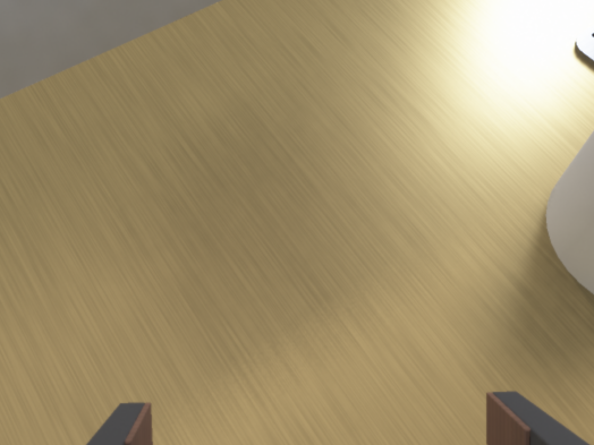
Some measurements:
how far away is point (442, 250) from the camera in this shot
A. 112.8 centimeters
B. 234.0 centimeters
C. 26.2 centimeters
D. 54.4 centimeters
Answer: C
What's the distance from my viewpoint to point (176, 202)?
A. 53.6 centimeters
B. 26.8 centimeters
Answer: B
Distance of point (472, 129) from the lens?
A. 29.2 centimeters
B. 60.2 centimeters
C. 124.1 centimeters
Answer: A
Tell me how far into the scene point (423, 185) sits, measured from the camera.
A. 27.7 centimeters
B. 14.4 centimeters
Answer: A
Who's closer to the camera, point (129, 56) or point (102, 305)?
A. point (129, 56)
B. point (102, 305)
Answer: B
